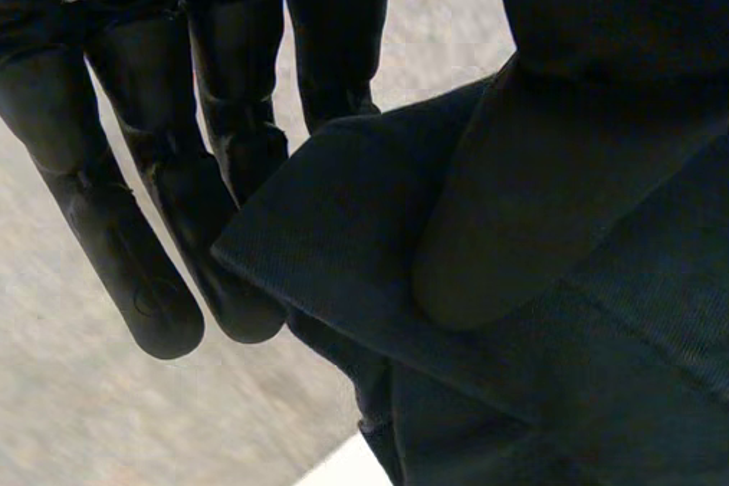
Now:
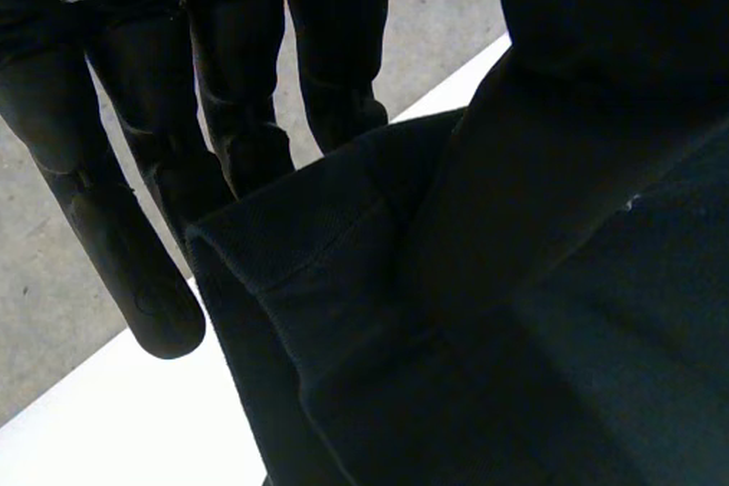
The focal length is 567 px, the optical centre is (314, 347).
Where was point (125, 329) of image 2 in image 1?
out of view
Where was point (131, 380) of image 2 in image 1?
out of view
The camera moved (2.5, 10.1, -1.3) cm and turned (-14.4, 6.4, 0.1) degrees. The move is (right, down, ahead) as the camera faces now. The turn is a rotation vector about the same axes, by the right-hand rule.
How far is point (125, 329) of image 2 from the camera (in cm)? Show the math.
Match in image 1: out of view, so can't triangulate
Estimated depth ~ 64.8 cm
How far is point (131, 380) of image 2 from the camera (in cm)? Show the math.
Match in image 1: out of view, so can't triangulate
Estimated depth ~ 49.9 cm
